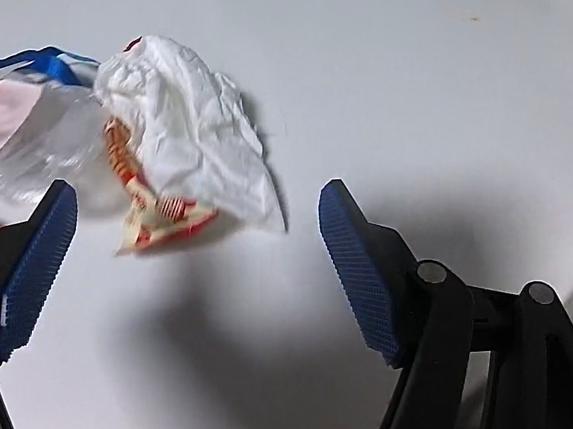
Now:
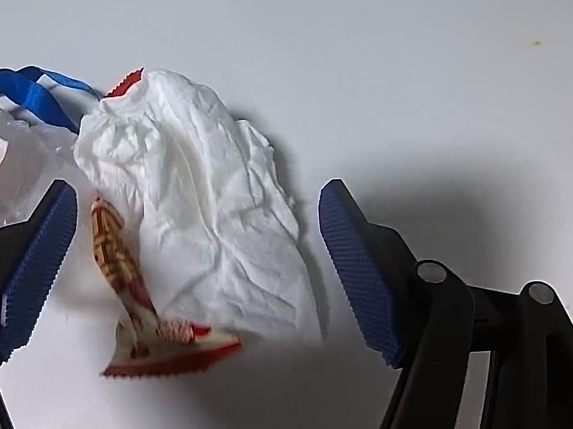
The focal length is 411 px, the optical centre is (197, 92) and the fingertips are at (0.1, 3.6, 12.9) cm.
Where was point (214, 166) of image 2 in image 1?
[195, 94]
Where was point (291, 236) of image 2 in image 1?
[255, 152]
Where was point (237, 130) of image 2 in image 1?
[212, 76]
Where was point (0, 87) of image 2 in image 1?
[25, 61]
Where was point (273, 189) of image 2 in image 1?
[240, 116]
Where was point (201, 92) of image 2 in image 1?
[185, 49]
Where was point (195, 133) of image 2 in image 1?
[181, 74]
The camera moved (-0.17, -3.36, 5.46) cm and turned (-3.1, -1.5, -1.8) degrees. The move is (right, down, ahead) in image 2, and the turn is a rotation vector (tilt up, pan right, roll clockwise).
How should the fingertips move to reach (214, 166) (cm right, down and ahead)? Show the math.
In image 1: (195, 94)
Lens distortion: small
Corrected for the turn = (195, 94) rotated by (3.1, 1.5, 1.8) degrees = (206, 72)
Parallax in y = 72 - 166 = -94 px
Pixels from centre = 72 - 92 = -20 px
Depth = (focal length * move down - pixels from centre * move ahead) / parallax = (411 * (-3.36) - (-20) * 5.46) / (-94) = (-1380.96 - (-109.2)) / (-94) = -1271.76 / (-94) = 13.5 cm
Right of the camera = (x - centre x) * depth / focal length = (214 - 197) * 13.5 / 411 = 0.6 cm
Down from the camera = (y - centre y) * depth / focal length = (166 - 92) * 13.5 / 411 = 2.4 cm
From the fingertips = (right, down, depth) - fingertips = (0.6, 2.4, 13.5) - (0.1, 3.6, 12.9) = (0.5, -1.2, 0.6) cm
Would closing now pinch that exact spot? maybe
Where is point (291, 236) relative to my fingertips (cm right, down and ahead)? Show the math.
In image 1: (255, 152)
Lens distortion: too large to triangulate
Estimated depth ≈ 14.2 cm
Right of the camera ≈ 3.4 cm
Down from the camera ≈ 5.3 cm
From the fingertips = (right, down, depth) - fingertips = (3.4, 5.3, 14.2) - (0.1, 3.6, 12.9) = (3.3, 1.7, 1.3) cm
Would closing now pinch that exact spot? no
